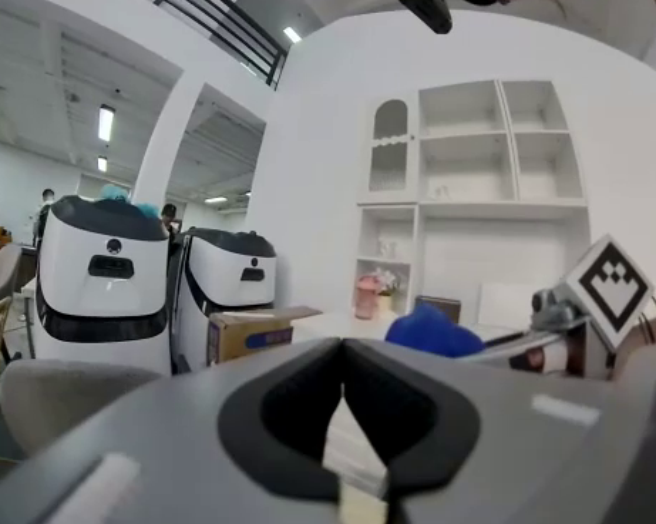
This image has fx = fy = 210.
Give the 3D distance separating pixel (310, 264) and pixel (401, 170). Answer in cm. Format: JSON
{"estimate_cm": 84.1}
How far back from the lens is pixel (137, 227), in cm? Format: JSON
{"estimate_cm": 65.4}
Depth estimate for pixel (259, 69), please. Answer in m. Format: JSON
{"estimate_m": 1.843}
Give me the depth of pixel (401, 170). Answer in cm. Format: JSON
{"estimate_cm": 87.2}
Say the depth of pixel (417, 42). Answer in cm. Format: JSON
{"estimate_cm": 103.7}
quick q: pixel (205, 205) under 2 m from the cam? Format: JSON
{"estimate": false}
